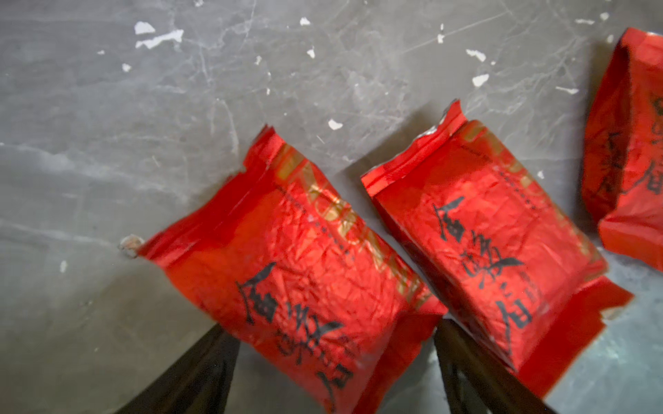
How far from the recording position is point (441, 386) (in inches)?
3.94

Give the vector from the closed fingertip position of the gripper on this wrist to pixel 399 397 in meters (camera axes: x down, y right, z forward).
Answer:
(0.028, 0.028, 0.003)

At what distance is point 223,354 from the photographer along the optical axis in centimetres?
8.7

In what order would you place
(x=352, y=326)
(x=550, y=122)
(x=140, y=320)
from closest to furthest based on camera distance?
(x=352, y=326) → (x=140, y=320) → (x=550, y=122)

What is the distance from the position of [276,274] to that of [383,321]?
1.53 inches

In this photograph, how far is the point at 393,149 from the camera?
0.12 metres

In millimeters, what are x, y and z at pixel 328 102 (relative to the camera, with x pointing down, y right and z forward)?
(-47, -2, 117)

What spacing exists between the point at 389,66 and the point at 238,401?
0.16 meters

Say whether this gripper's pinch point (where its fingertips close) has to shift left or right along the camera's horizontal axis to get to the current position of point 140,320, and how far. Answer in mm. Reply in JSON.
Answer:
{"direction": "left", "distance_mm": 83}

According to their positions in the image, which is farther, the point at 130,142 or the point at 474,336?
the point at 130,142

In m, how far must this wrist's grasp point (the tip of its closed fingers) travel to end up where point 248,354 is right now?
0.04

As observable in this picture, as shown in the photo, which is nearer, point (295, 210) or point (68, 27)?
point (295, 210)

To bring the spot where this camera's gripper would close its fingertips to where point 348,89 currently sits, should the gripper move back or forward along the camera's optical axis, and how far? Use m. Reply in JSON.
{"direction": "forward", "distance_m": 0.023}

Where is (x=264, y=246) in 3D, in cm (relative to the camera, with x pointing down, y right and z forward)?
(1.4, -2.3, 7.6)

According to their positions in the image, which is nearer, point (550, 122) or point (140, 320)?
point (140, 320)

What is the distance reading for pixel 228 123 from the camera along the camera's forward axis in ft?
0.37

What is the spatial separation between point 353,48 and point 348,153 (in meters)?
0.05

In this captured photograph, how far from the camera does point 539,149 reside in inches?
4.66

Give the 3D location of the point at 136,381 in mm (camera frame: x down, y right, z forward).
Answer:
(70, -82, 96)

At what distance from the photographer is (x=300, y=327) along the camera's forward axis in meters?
0.07

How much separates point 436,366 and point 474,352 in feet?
0.12

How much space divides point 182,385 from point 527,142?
172mm

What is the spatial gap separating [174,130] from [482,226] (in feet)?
0.46

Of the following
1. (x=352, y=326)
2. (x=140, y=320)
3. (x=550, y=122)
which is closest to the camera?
(x=352, y=326)

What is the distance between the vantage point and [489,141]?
95mm

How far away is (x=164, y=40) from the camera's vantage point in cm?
11.8

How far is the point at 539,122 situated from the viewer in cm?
12.0
